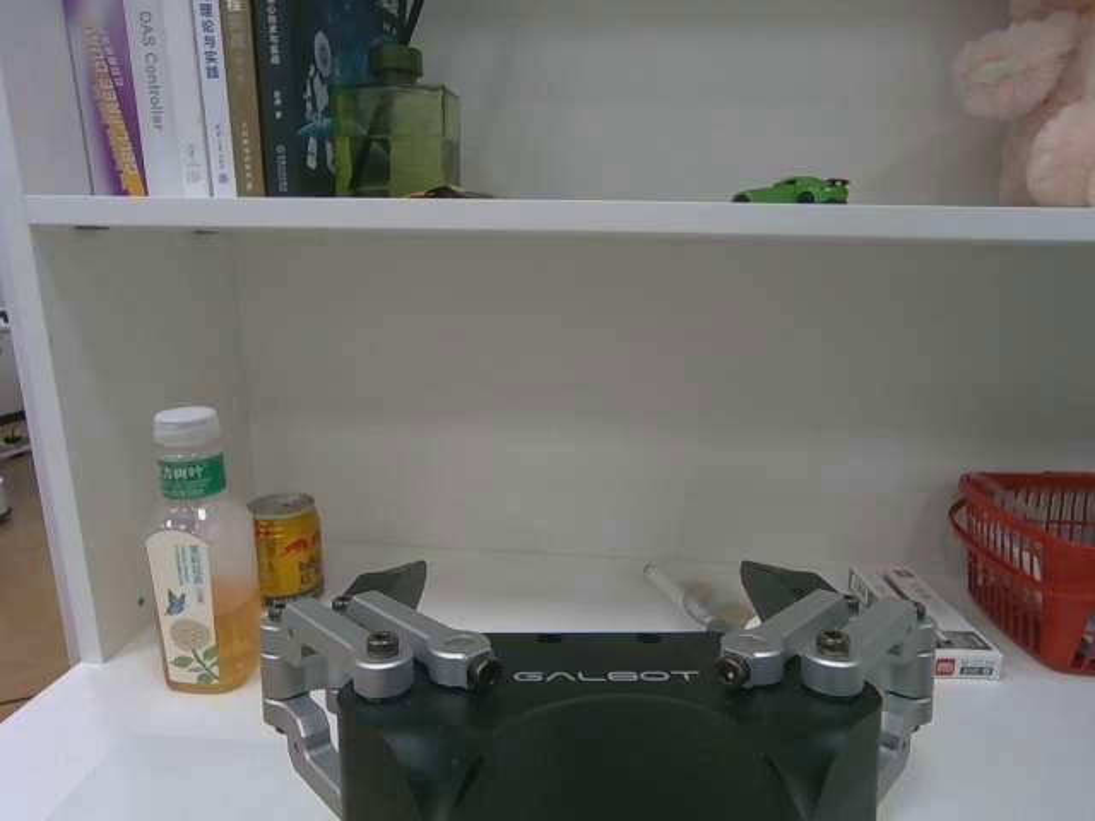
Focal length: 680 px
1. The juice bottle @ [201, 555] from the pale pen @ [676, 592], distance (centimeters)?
I get 39.5 centimeters.
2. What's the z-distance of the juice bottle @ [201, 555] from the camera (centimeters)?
The depth is 45.8 centimeters.
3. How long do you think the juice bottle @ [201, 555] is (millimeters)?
It comes to about 207 millimeters.
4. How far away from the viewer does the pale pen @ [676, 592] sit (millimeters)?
It's roughly 620 millimeters from the lens.
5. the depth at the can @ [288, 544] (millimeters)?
Around 586 millimeters.
